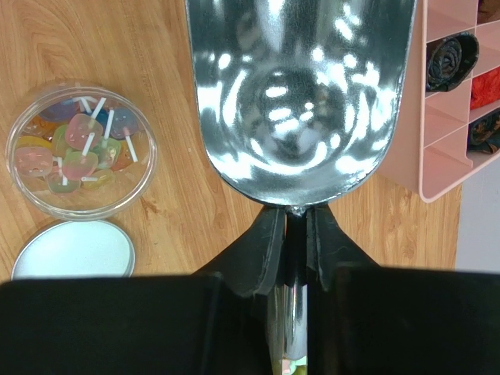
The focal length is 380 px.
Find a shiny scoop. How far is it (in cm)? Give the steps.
Position in the image: (302, 10)
Opposite edges: (194, 76), (403, 76)
Size in the image = 403 - 194 = 209 px
Actual size ≈ 5.8 cm
Depth = focal length × actual size / size in the image = 380 × 5.8 / 209 = 10.5 cm
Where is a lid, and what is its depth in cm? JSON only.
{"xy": [81, 249], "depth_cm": 30.2}
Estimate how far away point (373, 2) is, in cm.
9.9
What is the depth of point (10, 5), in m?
0.235
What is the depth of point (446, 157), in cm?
51.6
